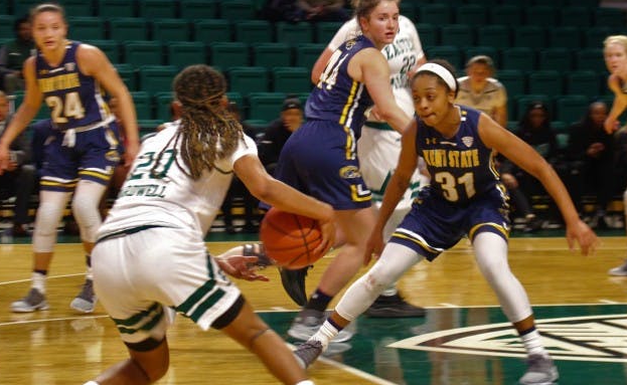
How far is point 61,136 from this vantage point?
744cm

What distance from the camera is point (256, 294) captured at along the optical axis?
27.6 ft

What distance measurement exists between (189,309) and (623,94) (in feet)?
18.5

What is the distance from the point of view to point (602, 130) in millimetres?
12994

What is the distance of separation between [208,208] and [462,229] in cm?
155

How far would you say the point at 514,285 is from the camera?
545 centimetres

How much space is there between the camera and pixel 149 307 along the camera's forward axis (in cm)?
445

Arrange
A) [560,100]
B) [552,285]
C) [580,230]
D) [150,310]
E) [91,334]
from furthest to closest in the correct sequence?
1. [560,100]
2. [552,285]
3. [91,334]
4. [580,230]
5. [150,310]

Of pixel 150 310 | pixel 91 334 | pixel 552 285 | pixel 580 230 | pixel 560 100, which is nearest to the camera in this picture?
pixel 150 310

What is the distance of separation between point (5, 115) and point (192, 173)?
8004 mm

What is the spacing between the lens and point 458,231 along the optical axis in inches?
223

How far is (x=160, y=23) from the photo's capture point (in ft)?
46.9

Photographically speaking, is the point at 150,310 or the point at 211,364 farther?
the point at 211,364

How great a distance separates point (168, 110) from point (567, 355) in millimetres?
7820

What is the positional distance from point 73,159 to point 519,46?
9.35 m

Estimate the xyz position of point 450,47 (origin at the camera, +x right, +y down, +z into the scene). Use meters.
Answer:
(1.64, -1.74, 14.59)

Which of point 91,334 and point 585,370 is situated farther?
point 91,334

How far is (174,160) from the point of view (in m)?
4.49

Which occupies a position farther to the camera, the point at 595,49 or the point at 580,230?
the point at 595,49

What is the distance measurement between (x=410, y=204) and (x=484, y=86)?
3.64 m

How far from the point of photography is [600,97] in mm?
14843

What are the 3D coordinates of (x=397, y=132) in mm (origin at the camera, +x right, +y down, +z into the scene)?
(463, -335, 6748)

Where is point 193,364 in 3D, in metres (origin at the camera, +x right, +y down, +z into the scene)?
(-0.59, 0.85, 6.06)
